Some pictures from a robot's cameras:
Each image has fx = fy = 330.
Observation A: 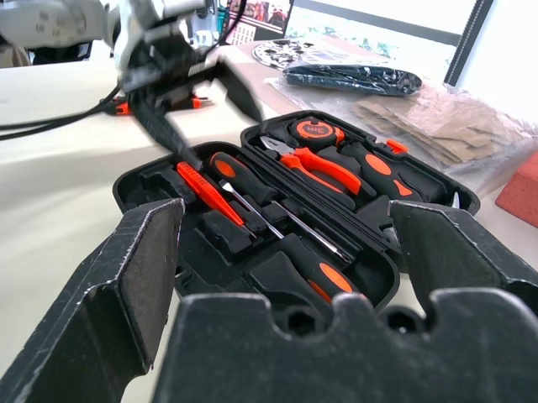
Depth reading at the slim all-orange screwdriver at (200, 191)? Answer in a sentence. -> The range from the camera to the slim all-orange screwdriver at (200, 191) is 30.9 cm.
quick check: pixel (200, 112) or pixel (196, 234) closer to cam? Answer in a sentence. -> For pixel (200, 112) versus pixel (196, 234), closer to the camera is pixel (196, 234).
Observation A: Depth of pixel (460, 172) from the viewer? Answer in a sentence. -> Pixel (460, 172) is at a depth of 40.9 cm.
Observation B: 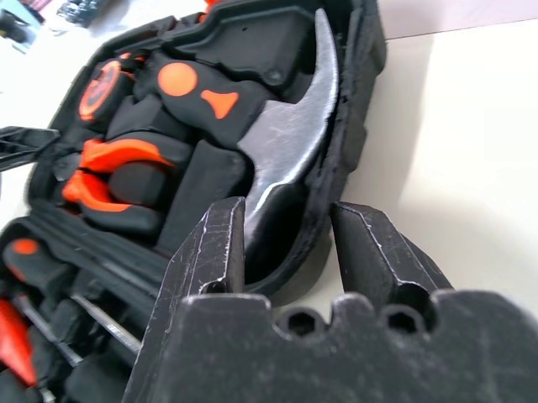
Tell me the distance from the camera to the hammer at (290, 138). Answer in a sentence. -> Seen from the camera, the hammer at (290, 138) lies at a depth of 12.8 cm.
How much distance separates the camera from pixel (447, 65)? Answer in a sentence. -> From where the picture was taken, pixel (447, 65) is about 13.0 cm away.
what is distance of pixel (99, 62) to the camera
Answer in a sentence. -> Pixel (99, 62) lies at roughly 26.3 cm from the camera.
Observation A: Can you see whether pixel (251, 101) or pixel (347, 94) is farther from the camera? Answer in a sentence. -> When pixel (251, 101) and pixel (347, 94) are compared by camera distance, the farther is pixel (347, 94).
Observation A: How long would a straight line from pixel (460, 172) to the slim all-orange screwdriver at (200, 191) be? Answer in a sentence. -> Measured point to point, pixel (460, 172) and the slim all-orange screwdriver at (200, 191) are 32.0 cm apart.
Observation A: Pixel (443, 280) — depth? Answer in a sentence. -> The camera is separated from pixel (443, 280) by 7.4 cm.
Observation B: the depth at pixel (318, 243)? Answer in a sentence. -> Measured from the camera, pixel (318, 243) is 11.1 cm away.
